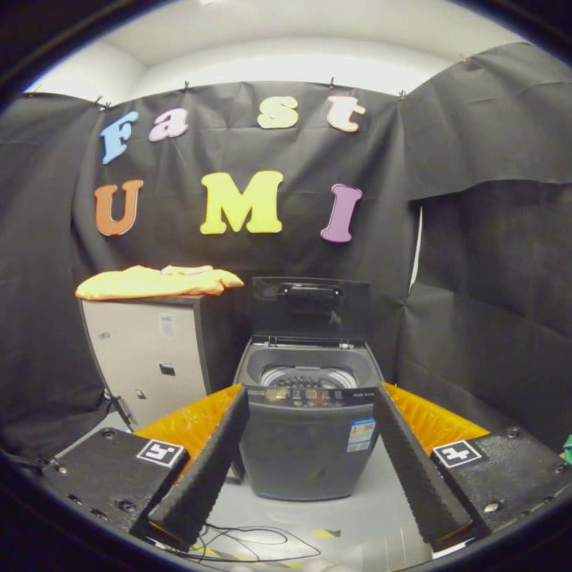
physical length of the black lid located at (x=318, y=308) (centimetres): 37
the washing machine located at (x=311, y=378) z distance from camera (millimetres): 774
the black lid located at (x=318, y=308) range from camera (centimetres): 81
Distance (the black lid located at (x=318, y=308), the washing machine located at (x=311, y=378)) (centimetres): 26
